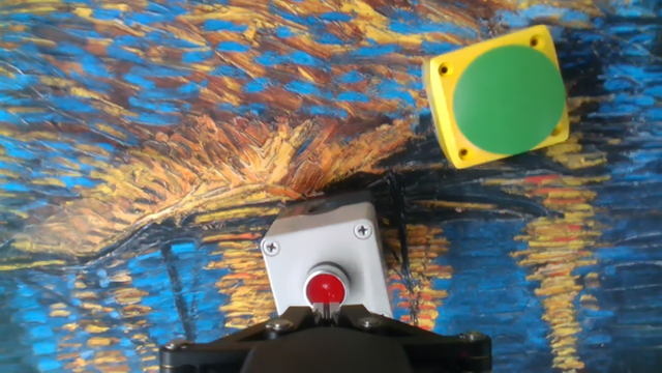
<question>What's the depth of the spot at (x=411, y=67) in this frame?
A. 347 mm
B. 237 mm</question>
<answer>A. 347 mm</answer>
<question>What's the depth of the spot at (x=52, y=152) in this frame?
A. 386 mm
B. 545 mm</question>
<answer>A. 386 mm</answer>
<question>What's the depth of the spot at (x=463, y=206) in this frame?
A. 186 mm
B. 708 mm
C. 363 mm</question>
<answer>C. 363 mm</answer>
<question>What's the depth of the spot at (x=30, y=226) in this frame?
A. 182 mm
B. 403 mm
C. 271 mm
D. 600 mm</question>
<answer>B. 403 mm</answer>
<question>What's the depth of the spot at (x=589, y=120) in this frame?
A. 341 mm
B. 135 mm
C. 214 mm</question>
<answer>A. 341 mm</answer>
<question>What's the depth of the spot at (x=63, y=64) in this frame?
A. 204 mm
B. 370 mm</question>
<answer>B. 370 mm</answer>
